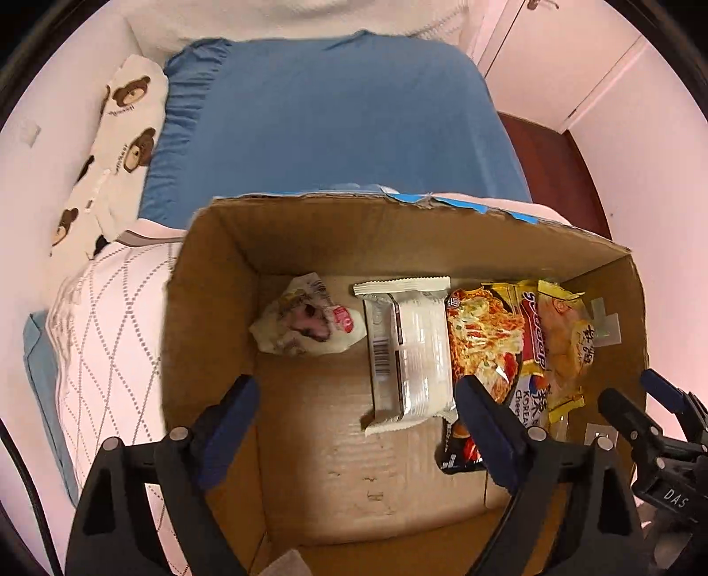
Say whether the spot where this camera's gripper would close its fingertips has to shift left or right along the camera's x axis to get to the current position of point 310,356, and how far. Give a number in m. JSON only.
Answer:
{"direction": "left", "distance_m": 0.033}

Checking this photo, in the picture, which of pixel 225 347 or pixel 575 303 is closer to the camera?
pixel 225 347

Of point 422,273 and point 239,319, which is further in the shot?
point 422,273

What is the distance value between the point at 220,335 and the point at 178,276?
45 mm

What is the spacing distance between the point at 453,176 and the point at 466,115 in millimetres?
271

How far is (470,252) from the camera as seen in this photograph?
0.15 meters

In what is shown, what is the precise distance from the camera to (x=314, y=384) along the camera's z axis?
7.12 inches

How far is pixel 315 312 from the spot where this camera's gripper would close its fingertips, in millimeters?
52

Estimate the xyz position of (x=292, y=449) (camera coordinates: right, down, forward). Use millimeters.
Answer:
(-47, 104, 171)

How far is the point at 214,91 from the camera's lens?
0.61 m

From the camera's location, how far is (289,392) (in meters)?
0.18

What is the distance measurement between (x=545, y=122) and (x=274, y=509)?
2134 mm

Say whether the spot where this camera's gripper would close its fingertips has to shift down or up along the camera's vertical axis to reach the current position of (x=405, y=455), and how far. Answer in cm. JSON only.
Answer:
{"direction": "down", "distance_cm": 7.8}

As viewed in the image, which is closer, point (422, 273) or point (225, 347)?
point (225, 347)

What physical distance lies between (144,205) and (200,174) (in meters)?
0.19

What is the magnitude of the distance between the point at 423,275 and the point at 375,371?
77mm

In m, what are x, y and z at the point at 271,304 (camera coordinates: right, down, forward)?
(-0.058, 0.001, 0.176)

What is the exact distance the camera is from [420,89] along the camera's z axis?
2.126ft

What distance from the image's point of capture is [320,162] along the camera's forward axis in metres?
0.59

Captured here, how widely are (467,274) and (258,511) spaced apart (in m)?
0.23

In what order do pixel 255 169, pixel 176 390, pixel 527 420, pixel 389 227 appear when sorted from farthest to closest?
pixel 255 169
pixel 527 420
pixel 389 227
pixel 176 390

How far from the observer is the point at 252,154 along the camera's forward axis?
1.922 ft

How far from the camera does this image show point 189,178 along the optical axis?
56.8cm

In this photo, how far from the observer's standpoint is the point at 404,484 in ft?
0.57

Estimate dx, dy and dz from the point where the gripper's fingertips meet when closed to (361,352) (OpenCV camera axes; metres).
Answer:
(0.002, -0.001, 0.056)

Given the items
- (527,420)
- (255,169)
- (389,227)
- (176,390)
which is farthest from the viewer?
(255,169)

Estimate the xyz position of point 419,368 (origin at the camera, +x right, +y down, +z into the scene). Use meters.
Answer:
(0.039, 0.042, 0.169)
